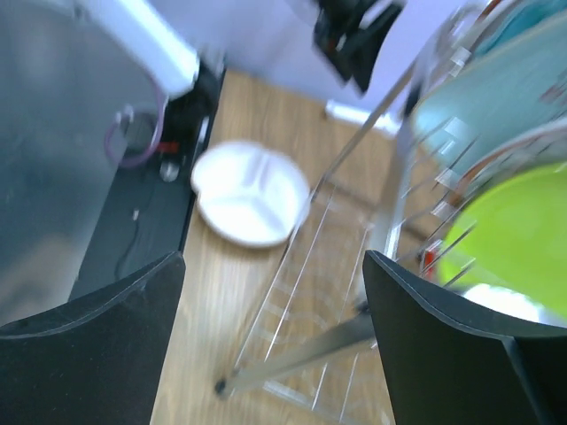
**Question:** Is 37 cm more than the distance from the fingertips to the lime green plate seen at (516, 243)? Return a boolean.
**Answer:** true

